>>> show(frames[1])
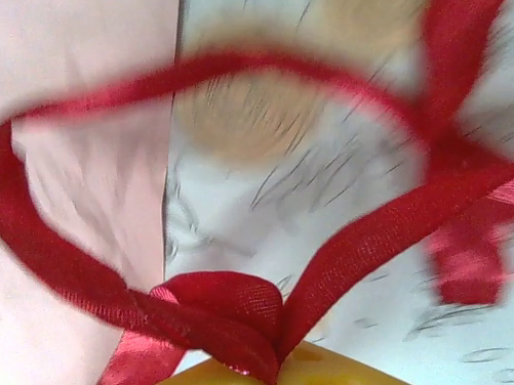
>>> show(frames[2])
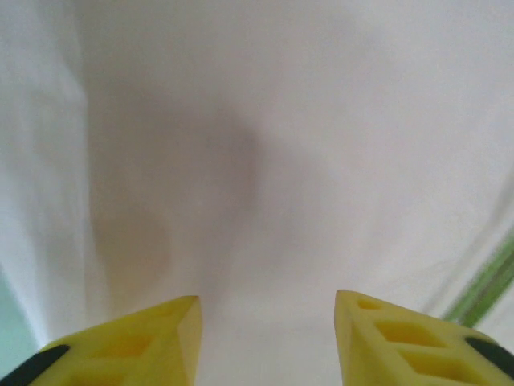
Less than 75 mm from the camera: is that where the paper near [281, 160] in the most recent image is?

no

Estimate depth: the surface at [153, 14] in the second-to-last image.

102 mm.

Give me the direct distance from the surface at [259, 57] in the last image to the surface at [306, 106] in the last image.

Somewhere around 25 mm.

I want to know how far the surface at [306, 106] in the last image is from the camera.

Depth: 113 mm.

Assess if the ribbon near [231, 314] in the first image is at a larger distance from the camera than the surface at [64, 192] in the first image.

no

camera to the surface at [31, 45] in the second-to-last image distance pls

I'd say 111 mm.

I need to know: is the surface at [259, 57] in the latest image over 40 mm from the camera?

yes

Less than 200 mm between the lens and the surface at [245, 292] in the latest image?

yes

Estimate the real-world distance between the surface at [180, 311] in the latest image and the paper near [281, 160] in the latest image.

64 mm or so.

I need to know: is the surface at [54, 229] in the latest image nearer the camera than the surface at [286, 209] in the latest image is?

yes

